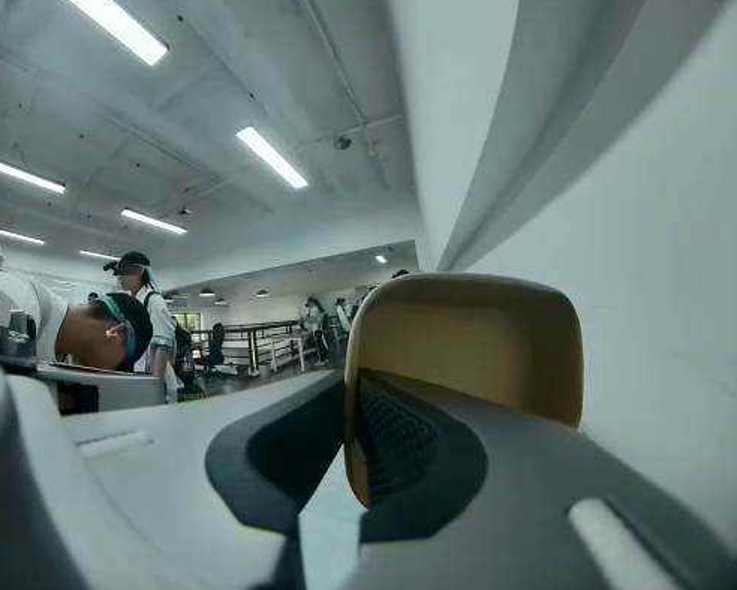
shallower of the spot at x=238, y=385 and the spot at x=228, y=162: the spot at x=228, y=162
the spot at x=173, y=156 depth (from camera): 1.93 m
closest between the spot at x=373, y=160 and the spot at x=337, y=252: the spot at x=373, y=160
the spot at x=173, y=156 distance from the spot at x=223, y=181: 0.83 m
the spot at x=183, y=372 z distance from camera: 1.04 m
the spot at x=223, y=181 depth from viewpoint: 2.69 m
